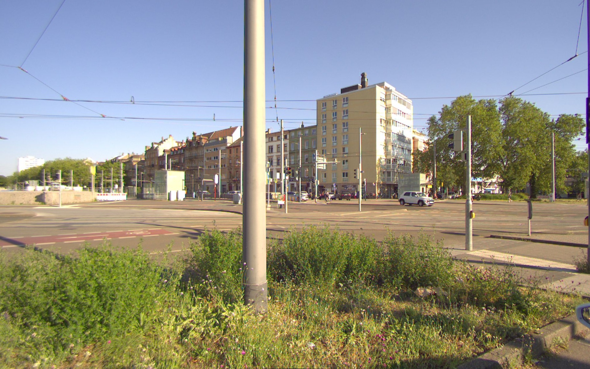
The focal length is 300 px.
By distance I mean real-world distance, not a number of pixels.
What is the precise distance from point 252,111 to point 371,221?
1181 centimetres

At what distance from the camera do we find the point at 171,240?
9142 millimetres

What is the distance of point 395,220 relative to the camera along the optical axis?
14620 mm

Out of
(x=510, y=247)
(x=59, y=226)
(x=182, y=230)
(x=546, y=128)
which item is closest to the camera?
(x=510, y=247)

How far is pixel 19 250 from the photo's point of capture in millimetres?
7399

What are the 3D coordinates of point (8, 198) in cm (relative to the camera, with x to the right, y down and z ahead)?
(-3022, 121, 3165)

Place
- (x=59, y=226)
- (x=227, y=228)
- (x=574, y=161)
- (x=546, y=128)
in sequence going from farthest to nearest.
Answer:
(x=574, y=161) > (x=546, y=128) > (x=59, y=226) > (x=227, y=228)

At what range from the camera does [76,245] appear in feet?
26.6

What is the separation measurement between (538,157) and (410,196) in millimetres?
38591

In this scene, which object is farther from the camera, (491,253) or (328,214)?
(328,214)

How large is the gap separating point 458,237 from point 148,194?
53765 millimetres

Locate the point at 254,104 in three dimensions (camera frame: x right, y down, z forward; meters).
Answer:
(-0.50, -0.93, 3.53)

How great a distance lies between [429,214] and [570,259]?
12821 mm

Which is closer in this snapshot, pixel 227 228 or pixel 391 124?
pixel 227 228

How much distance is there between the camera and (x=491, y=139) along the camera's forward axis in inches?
2126

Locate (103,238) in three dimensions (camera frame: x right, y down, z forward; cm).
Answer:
(-580, 149, 906)

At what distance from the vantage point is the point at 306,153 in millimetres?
75067

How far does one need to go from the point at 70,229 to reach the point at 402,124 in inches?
2729

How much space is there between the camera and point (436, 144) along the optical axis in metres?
61.8

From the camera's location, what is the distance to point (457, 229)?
11576 millimetres

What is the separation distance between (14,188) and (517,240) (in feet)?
172

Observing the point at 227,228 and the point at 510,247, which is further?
the point at 510,247

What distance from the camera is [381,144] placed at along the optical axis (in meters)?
65.8
